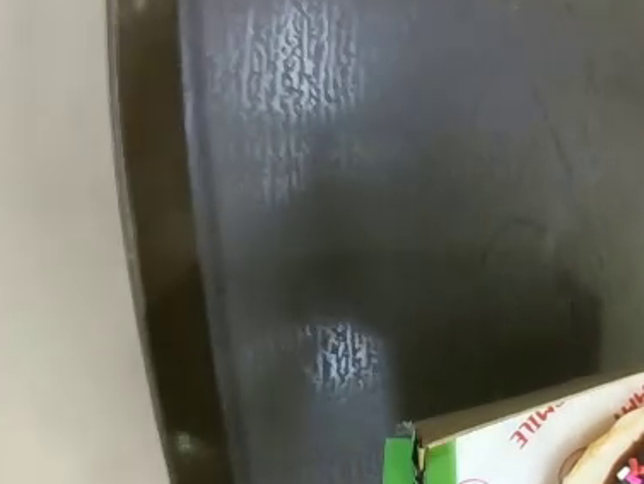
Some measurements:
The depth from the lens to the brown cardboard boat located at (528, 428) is 160 millimetres.
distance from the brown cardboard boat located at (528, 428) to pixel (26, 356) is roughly 414 millimetres
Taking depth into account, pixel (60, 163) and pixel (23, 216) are 50 millimetres apart.
